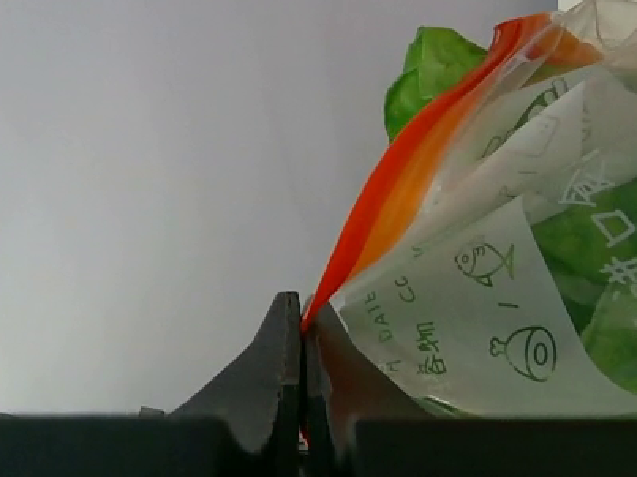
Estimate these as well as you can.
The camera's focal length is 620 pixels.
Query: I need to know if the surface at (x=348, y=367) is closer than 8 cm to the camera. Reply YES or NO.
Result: NO
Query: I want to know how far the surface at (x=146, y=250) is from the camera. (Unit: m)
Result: I'd say 0.657 m.
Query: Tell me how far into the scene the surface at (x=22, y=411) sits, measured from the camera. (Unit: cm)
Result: I'd estimate 73.6 cm.
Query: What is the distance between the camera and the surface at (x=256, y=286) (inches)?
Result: Roughly 27.7 in from the viewpoint.
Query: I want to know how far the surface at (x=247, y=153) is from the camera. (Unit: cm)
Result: About 62.6 cm from the camera.
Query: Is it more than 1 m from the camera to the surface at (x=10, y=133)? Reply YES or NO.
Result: NO
